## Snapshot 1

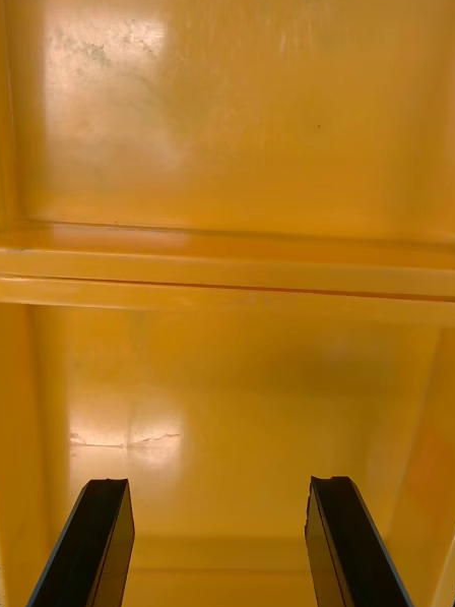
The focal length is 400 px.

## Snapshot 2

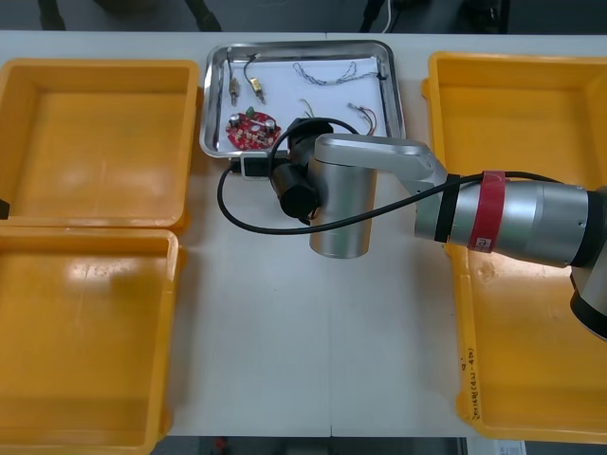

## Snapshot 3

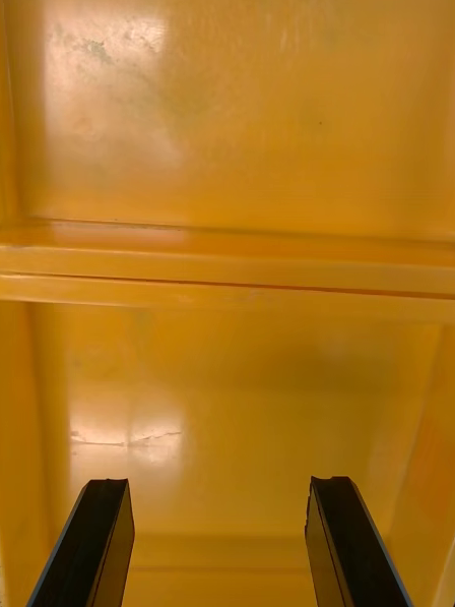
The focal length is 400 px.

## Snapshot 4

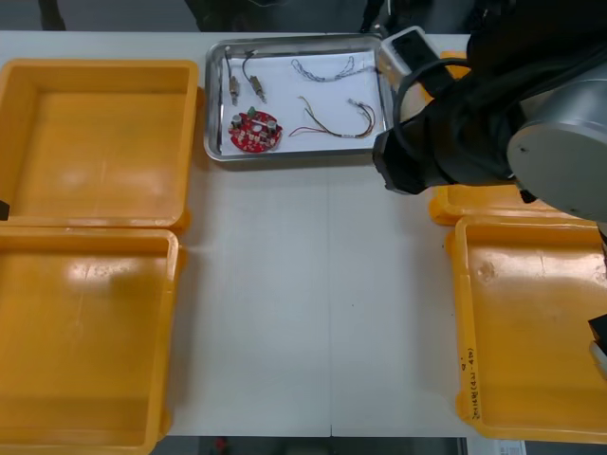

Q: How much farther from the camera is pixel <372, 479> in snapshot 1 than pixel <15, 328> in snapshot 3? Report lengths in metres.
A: 0.075 m
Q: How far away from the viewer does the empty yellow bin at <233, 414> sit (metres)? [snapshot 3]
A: Around 0.310 m
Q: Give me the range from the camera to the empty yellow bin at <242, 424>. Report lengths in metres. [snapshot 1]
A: Around 0.313 m
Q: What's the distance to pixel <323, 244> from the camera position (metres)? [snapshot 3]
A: Around 0.251 m
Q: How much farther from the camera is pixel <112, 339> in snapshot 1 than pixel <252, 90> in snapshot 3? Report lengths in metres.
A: 0.045 m
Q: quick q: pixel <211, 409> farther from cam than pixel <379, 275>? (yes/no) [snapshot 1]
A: Yes
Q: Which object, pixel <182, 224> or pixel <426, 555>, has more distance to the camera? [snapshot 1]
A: Pixel <426, 555>
